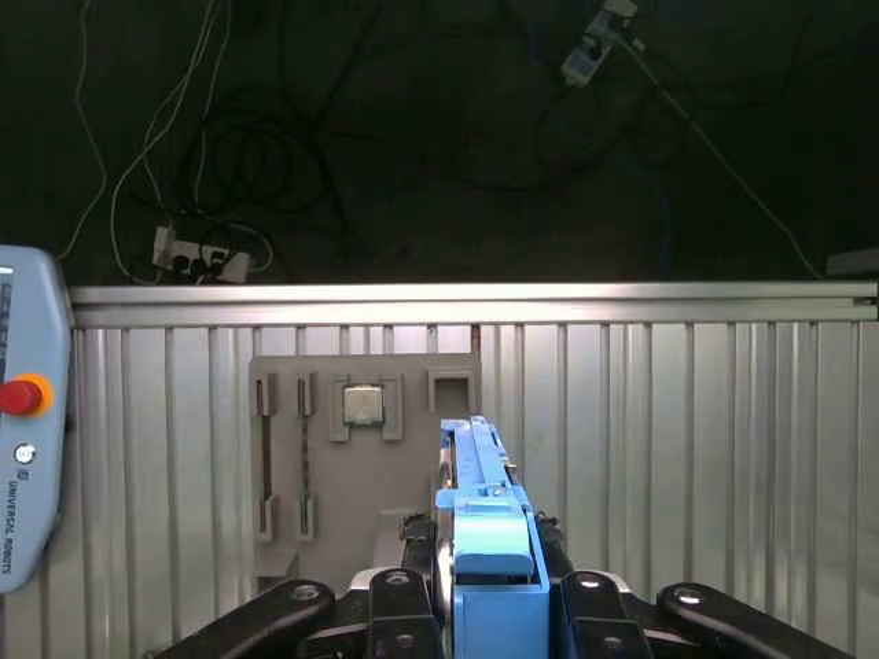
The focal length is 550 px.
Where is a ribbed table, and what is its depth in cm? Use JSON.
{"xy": [687, 455], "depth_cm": 50.5}
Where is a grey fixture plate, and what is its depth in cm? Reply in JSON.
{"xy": [364, 455], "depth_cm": 48.5}
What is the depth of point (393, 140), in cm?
131.0
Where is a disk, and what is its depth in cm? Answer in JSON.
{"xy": [474, 481], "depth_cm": 15.4}
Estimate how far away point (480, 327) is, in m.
0.499
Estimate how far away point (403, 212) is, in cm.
131.9
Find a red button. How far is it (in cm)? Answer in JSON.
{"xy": [21, 398], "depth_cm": 43.5}
